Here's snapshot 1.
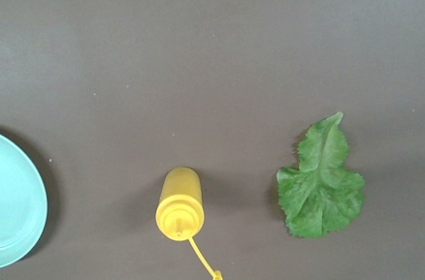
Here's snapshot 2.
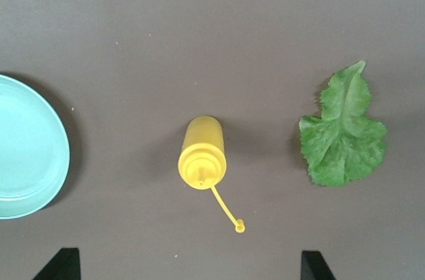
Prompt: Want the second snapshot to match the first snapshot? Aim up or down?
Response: Up.

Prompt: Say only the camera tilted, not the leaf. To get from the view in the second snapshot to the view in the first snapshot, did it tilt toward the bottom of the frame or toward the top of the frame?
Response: Toward the top of the frame.

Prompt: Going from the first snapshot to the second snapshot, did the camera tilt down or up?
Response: Down.

